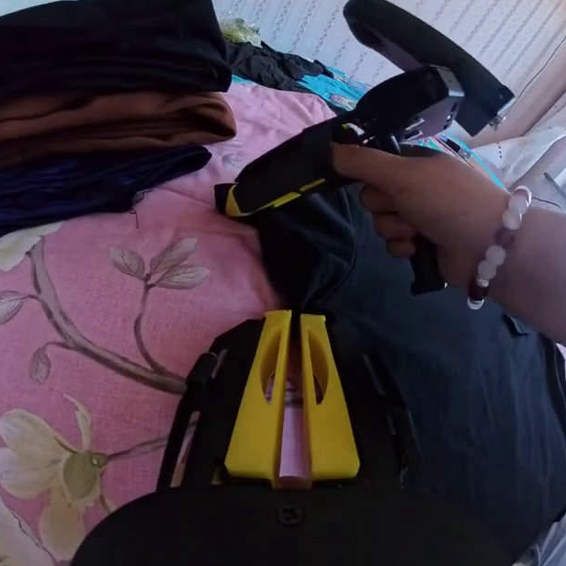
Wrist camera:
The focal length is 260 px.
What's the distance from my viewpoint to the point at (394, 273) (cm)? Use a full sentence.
The point at (394, 273) appears at a camera distance of 21.7 cm.
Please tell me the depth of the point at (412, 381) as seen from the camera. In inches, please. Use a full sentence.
The point at (412, 381) sits 6.2 in from the camera.
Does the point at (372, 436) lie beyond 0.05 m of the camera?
Yes
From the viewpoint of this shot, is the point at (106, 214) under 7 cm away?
No
